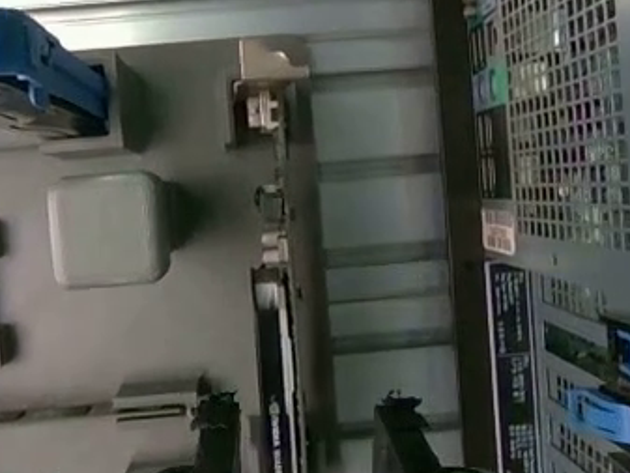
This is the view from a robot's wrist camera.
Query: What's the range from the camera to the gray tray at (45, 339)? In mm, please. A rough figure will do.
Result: 322 mm
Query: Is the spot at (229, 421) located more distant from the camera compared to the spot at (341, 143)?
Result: no
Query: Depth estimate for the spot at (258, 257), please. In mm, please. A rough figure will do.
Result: 329 mm
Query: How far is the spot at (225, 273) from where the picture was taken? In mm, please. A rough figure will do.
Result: 328 mm
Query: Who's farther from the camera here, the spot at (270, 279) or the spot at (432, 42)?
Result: the spot at (432, 42)
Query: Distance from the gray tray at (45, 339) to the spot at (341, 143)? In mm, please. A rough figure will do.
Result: 159 mm
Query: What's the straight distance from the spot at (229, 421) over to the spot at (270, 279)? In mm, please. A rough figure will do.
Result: 121 mm
